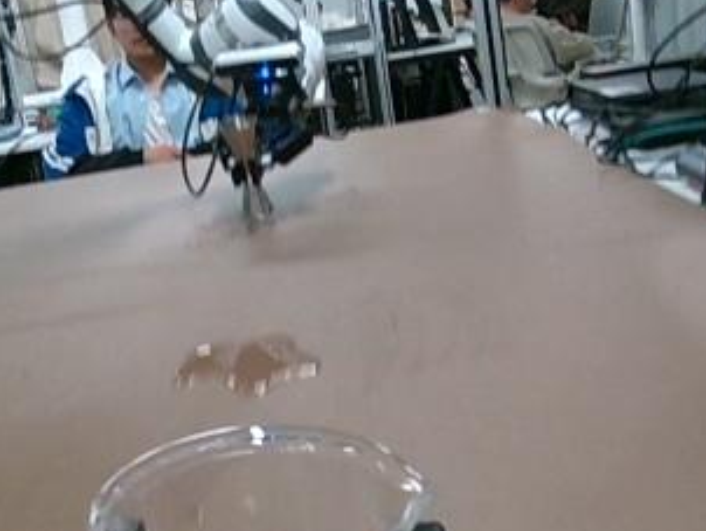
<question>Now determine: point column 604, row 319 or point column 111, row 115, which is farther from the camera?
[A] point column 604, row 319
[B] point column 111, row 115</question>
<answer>[B]</answer>
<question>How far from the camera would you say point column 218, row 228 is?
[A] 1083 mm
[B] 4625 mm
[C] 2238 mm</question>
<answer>[A]</answer>
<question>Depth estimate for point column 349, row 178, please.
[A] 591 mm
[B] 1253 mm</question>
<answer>[B]</answer>
